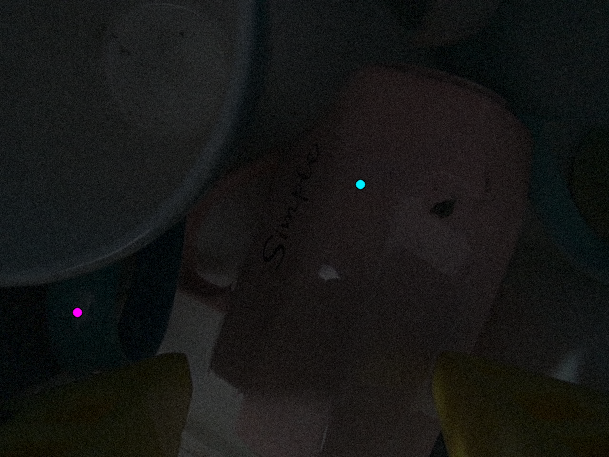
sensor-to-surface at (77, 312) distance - 7cm
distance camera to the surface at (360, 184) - 9cm
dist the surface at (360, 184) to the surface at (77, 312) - 7cm
